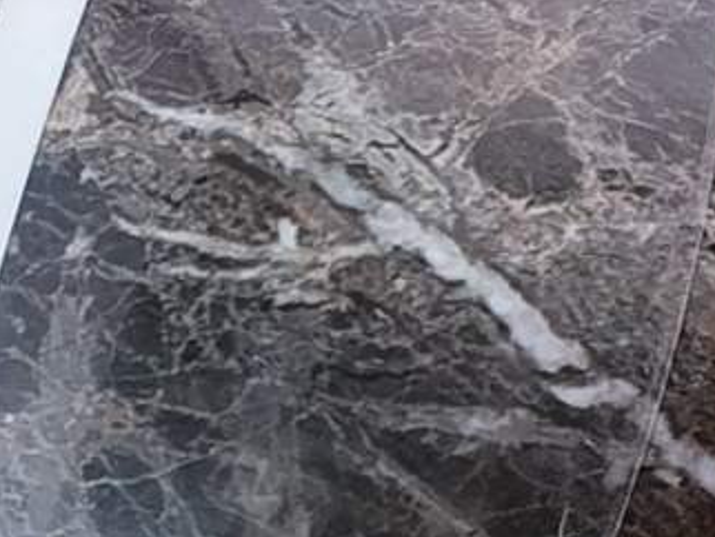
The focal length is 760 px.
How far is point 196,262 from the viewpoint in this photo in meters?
0.121

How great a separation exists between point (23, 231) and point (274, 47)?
0.058 m

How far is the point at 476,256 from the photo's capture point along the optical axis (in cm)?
11.0

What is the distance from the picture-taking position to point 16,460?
12.3 centimetres

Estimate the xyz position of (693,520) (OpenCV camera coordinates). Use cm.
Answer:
(4.7, 3.3, 9.4)

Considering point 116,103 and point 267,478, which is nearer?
point 267,478

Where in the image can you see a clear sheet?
(376,262)

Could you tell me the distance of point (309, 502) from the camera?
108 millimetres

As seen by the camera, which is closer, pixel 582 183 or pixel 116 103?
pixel 582 183

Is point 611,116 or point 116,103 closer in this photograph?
point 611,116

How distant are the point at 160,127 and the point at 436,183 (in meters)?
0.050

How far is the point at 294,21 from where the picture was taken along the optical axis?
0.127 metres

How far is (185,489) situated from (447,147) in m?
0.067

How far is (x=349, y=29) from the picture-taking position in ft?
0.405

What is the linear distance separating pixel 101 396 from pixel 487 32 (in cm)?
8.7

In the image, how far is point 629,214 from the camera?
10.6cm

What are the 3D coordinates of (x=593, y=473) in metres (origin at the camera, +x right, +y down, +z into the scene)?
(0.033, 0.027, 0.099)

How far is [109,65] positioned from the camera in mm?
135
